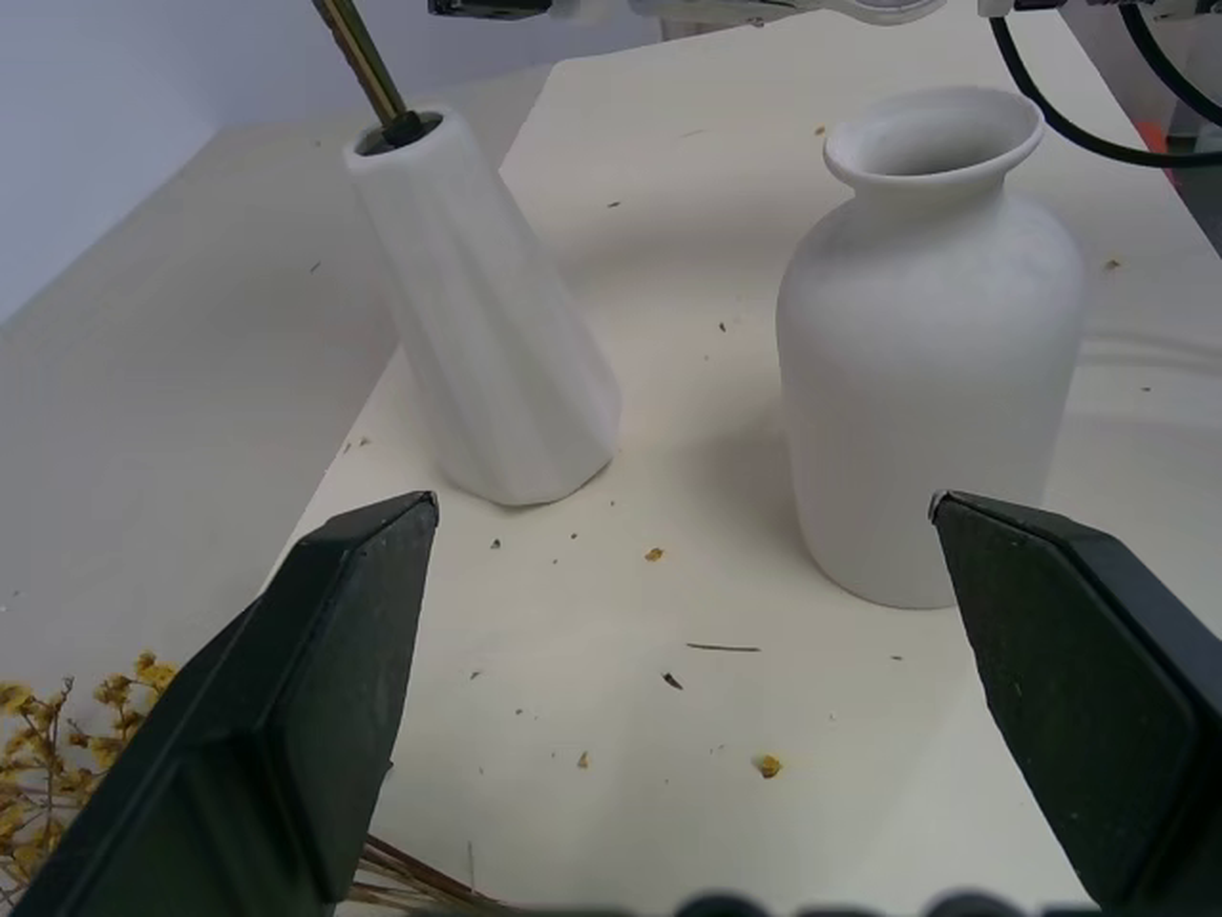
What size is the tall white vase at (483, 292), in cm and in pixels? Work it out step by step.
Actual size ≈ 14.5 cm
Edges: (423, 112), (552, 498)
Size in pixels = sqrt((552 - 423)^2 + (498 - 112)^2) = 407 px
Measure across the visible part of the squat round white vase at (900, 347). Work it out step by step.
Actual size ≈ 7.1 cm
Edges: (779, 347), (1077, 347)
Size in pixels = 1077 - 779 = 298 px
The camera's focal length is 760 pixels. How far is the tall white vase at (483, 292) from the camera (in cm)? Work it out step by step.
Distance from the camera = focal length * actual size / size in pixels = 760 * 14.5 / 407 = 27.1 cm
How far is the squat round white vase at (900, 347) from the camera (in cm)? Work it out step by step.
Distance from the camera = focal length * actual size / size in pixels = 760 * 7.1 / 298 = 18.1 cm
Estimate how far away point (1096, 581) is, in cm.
7.1
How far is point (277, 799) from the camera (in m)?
0.062
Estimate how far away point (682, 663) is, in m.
0.242
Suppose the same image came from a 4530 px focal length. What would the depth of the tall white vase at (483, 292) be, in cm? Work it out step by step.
Distance from the camera = focal length * actual size / size in pixels = 4530 * 14.5 / 407 = 161.4 cm
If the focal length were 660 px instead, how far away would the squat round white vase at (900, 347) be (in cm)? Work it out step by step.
Distance from the camera = focal length * actual size / size in pixels = 660 * 7.1 / 298 = 15.7 cm
